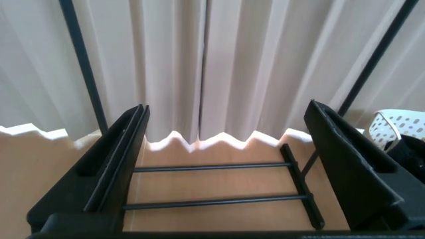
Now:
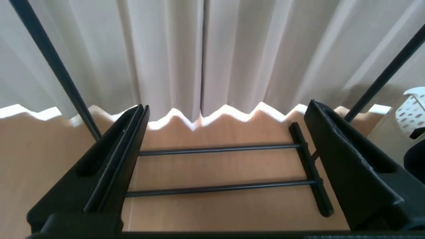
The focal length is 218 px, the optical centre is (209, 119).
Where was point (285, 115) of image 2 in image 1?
[276, 139]
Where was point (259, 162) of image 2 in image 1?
[254, 179]
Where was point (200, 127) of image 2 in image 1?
[197, 150]
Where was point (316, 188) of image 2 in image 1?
[307, 202]
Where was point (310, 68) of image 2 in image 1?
[295, 93]
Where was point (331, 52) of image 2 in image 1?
[312, 81]
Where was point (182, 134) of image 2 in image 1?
[181, 155]
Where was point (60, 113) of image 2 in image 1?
[66, 135]
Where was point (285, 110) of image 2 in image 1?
[277, 135]
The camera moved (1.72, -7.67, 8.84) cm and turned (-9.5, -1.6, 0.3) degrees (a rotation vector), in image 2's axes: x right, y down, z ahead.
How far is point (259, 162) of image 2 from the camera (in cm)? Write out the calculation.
Same point in image 1: (254, 179)
Lens distortion: small
Corrected for the turn = (254, 179) rotated by (9.5, 1.6, -0.3) degrees = (259, 141)
Disparity in y = 141 - 162 = -21 px
Pixels from centre = 141 - 119 = 22 px
Depth = (focal length × move down - pixels from centre × move ahead) / disparity = (218 × (-7.67) - 22 × 8.84) / (-21) = (-1672.06 - 194.48) / (-21) = -1866.54 / (-21) = 88.9 cm
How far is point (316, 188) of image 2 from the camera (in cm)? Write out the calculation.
Same point in image 1: (307, 202)
Lens distortion: small
Corrected for the turn = (307, 202) rotated by (9.5, 1.6, -0.3) degrees = (310, 163)
Disparity in y = 163 - 188 = -25 px
Pixels from centre = 163 - 119 = 44 px
Depth = (focal length × move down - pixels from centre × move ahead) / disparity = (218 × (-7.67) - 44 × 8.84) / (-25) = (-1672.06 - 388.96) / (-25) = -2061.02 / (-25) = 82.4 cm
